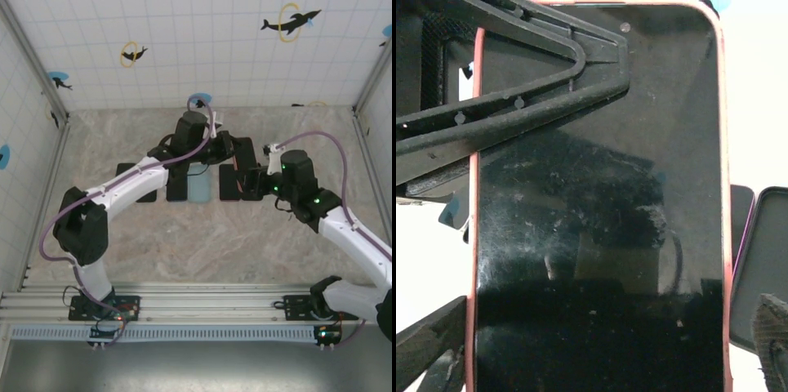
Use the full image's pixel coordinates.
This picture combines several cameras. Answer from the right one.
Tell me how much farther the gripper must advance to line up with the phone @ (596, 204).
10 mm
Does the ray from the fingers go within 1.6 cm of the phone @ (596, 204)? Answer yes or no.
no
